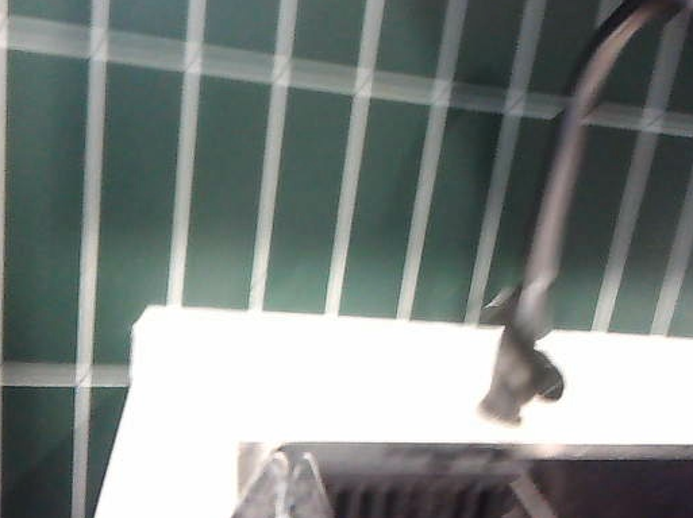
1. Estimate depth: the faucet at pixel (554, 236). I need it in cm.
55.4 centimetres
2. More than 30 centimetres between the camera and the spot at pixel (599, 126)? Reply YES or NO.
YES
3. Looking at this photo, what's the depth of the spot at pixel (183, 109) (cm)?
54.4 centimetres
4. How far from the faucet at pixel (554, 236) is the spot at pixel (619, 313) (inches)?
7.9 inches
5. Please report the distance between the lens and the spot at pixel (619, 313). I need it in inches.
27.4 inches
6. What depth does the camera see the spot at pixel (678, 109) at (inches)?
25.0 inches
